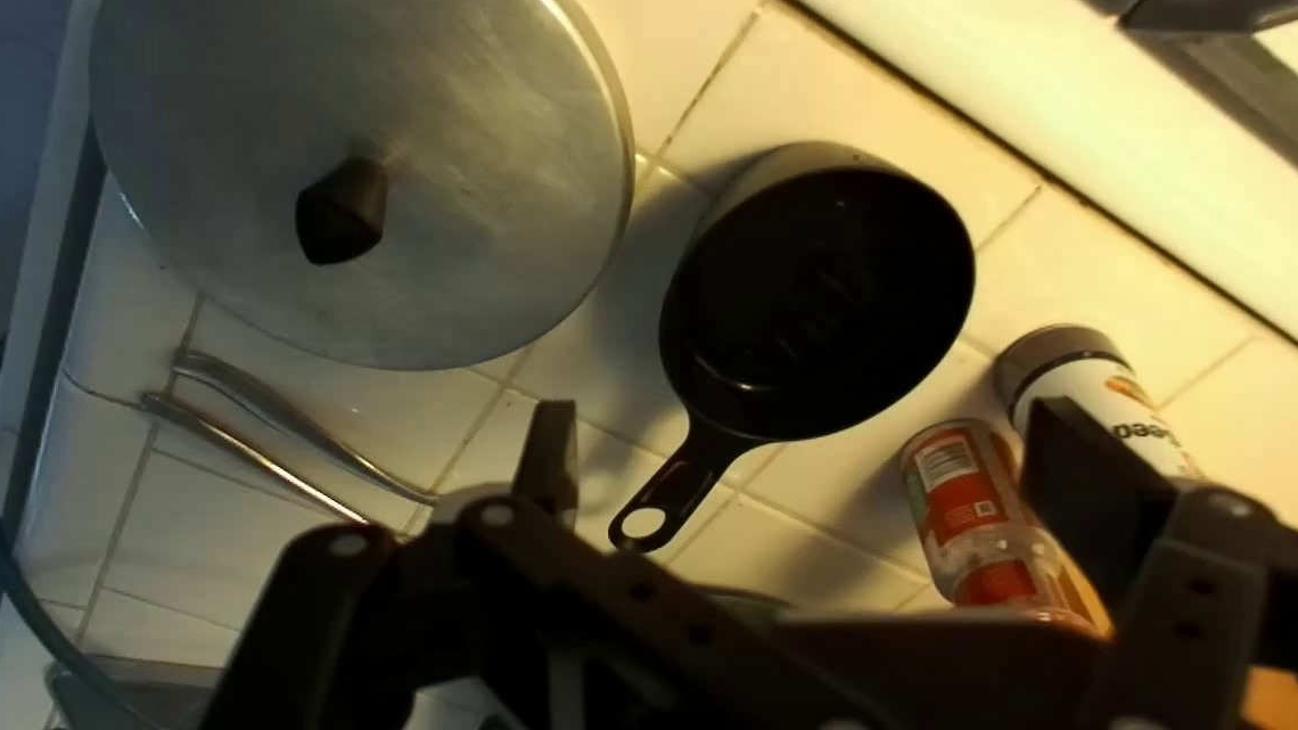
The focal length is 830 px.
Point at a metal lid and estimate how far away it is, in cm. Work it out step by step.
Pixel: (352, 59)
Endpoints: (99, 139), (630, 139)
Apparent span = 630 − 99 = 531 px
Physical span ≈ 15.5 cm
Depth = focal length × physical span / apparent span = 830 × 15.5 / 531 = 24.2 cm
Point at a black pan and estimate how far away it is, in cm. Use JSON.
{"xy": [818, 298], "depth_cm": 27.1}
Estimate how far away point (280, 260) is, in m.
0.27
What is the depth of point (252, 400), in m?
0.33
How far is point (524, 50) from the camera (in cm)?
22.7
